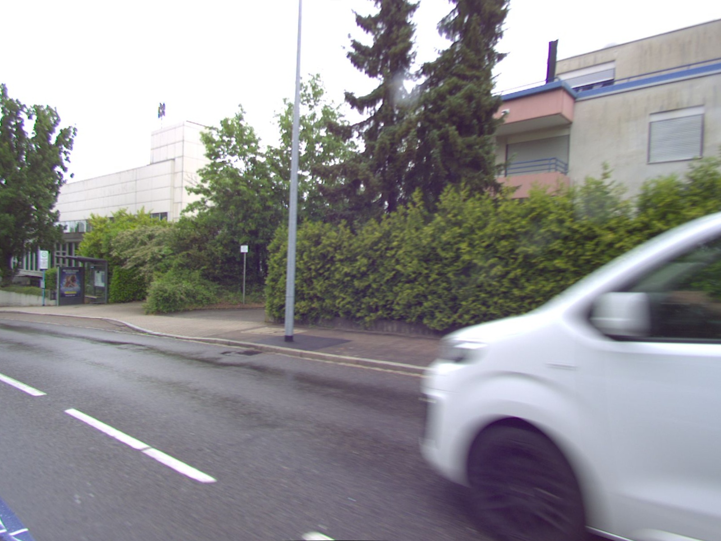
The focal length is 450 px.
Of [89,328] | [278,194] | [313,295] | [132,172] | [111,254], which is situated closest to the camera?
[313,295]

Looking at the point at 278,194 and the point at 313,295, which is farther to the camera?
the point at 278,194

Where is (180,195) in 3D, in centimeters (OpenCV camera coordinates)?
(-1512, -608, 3713)

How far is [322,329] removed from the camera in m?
12.3

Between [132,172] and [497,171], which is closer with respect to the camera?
[497,171]

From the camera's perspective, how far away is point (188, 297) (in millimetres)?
19467

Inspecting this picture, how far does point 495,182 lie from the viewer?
14498mm

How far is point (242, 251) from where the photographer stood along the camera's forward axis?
810 inches

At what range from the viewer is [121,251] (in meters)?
25.4

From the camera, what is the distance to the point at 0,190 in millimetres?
33058

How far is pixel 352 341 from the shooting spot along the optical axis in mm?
10152

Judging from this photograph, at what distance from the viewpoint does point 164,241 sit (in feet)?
72.3

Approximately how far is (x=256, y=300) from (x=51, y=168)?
24057 millimetres

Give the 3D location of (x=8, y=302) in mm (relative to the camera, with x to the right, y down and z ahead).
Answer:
(-25786, 2289, 31691)

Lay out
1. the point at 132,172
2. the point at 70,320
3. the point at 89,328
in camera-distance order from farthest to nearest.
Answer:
the point at 132,172, the point at 70,320, the point at 89,328

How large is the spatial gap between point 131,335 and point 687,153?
18162mm

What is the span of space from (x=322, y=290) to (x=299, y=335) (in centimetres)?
170

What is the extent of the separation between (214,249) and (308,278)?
30.9 ft

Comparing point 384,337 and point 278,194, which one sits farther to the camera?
point 278,194

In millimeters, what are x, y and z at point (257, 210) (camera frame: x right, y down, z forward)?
(-4795, -2709, 20813)

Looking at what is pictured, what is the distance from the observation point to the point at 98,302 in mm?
26884

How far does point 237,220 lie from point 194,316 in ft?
17.7

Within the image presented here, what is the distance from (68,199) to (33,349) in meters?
50.3
